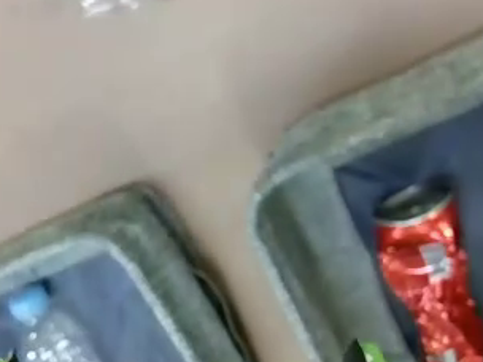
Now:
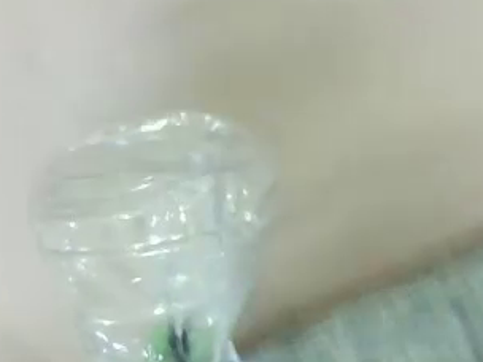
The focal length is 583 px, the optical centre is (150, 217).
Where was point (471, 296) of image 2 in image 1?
[463, 61]
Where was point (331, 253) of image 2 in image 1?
[356, 43]
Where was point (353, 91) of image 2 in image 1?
out of view
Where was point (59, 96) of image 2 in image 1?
out of view
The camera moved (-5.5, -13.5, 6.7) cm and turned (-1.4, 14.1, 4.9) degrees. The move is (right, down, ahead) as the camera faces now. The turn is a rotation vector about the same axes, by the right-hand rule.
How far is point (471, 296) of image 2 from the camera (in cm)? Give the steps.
Same point in image 1: (463, 61)
Lens distortion: too large to triangulate
Depth by eye ≈ 23.1 cm
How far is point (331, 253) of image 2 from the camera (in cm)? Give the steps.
Same point in image 1: (356, 43)
Lens distortion: too large to triangulate
Depth by eye ≈ 27.0 cm
